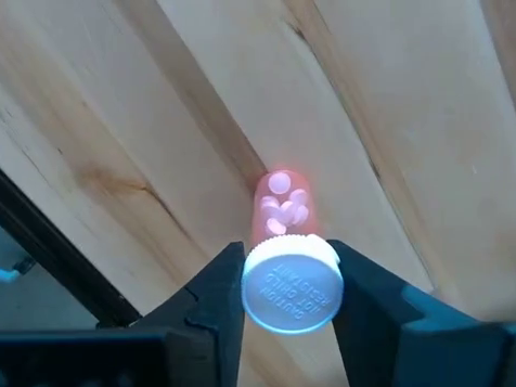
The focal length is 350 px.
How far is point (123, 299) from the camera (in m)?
0.174
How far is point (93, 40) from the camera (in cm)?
12.3
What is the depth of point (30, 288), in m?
1.120
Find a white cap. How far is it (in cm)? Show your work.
Position in the image: (292, 274)
Edge pixels: (290, 235), (294, 333)
Size in the image = √((294 − 290)² + (333 − 235)²) = 98 px
Physical size ≈ 2.5 cm
Depth = focal length × physical size ÷ size in the image = 350 × 2.5 ÷ 98 = 8.9 cm
